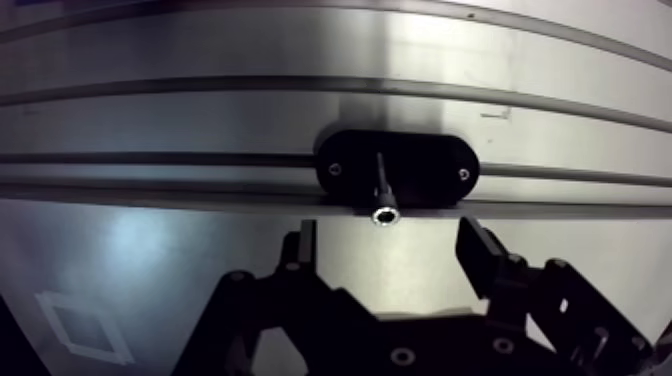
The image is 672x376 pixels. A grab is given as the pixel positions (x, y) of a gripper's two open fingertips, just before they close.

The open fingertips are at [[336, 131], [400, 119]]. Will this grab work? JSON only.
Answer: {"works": false, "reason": "misses"}

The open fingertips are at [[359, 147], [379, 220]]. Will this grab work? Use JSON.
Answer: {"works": true}

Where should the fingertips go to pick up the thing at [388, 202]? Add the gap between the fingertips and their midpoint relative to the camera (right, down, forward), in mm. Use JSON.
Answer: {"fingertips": [[347, 186], [407, 177]], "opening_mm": 35, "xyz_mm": [32, -6, 221]}

